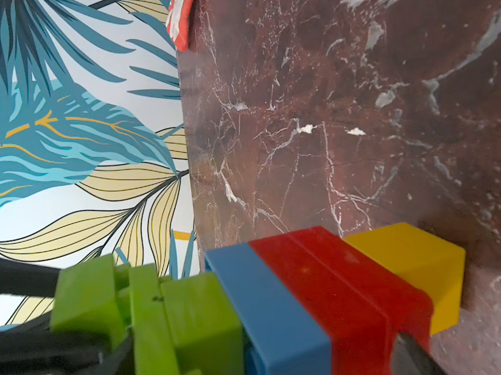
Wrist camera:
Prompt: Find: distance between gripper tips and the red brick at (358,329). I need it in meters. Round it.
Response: 0.03

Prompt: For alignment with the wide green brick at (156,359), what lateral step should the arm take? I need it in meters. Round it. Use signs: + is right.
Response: -0.03

